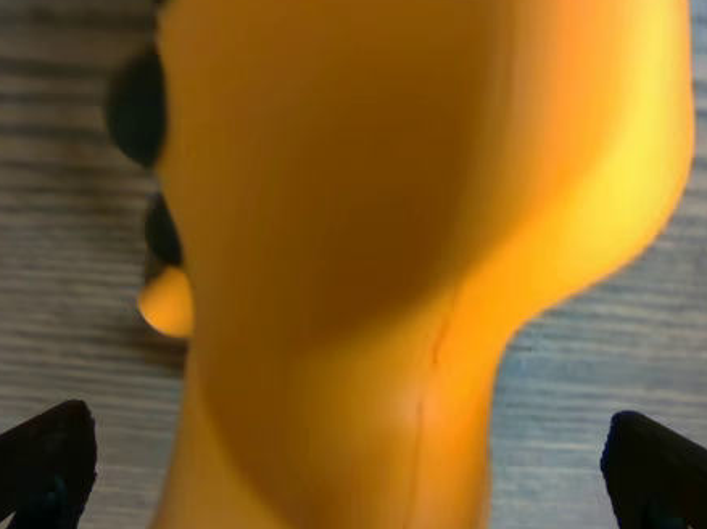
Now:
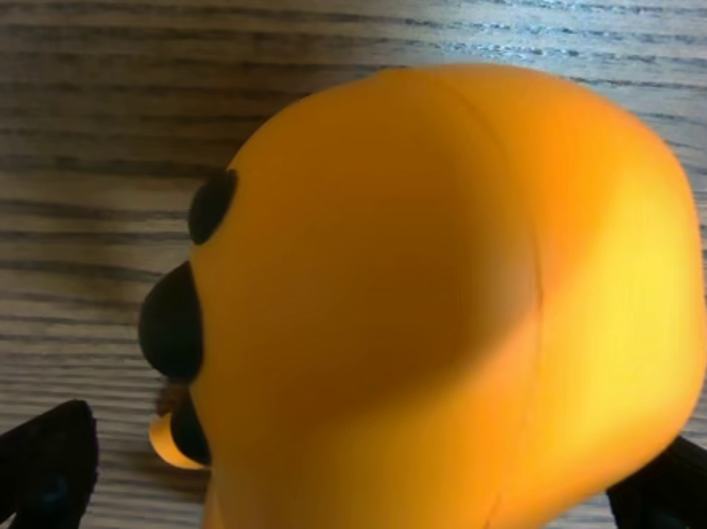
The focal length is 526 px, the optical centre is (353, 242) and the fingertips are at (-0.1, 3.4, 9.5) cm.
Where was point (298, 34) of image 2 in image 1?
out of view
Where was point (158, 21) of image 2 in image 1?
out of view
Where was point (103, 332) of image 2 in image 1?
[90, 202]
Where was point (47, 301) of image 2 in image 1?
[31, 169]
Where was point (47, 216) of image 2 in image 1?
[25, 75]
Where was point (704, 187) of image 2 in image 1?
[703, 37]
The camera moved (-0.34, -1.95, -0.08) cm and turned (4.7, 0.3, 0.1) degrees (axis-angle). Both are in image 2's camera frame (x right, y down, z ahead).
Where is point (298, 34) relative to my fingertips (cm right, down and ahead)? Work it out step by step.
Same point in image 1: out of view, so can't triangulate
Estimated depth ≈ 9.5 cm
Right of the camera = (x − centre x) × depth / focal length = (298 − 353) × 9.5 / 526 = -1.0 cm
Down from the camera = (y − centre y) × depth / focal length = (34 − 242) × 9.5 / 526 = -3.8 cm
From the fingertips = (right, down, depth) − fingertips = (-1.0, -3.8, 9.5) − (-0.1, 3.4, 9.5) = (-0.9, -7.2, 0.0) cm
Would the fingertips close on that exact spot? no
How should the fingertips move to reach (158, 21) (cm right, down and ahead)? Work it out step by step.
Same point in image 1: out of view, so can't triangulate
Estimated depth ≈ 9.5 cm
Right of the camera = (x − centre x) × depth / focal length = (158 − 353) × 9.5 / 526 = -3.5 cm
Down from the camera = (y − centre y) × depth / focal length = (21 − 242) × 9.5 / 526 = -4.0 cm
From the fingertips = (right, down, depth) − fingertips = (-3.5, -4.0, 9.5) − (-0.1, 3.4, 9.5) = (-3.4, -7.4, 0.0) cm
Would the fingertips close on that exact spot? no
